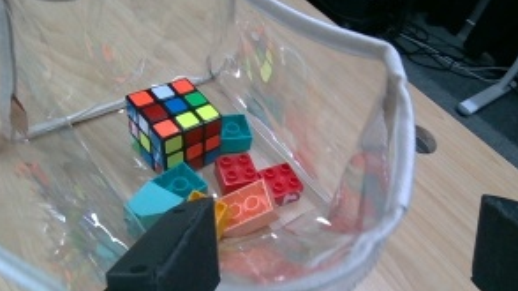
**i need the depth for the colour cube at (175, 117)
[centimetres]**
Looks like 30.3 centimetres.

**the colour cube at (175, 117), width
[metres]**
Something like 0.075 metres.

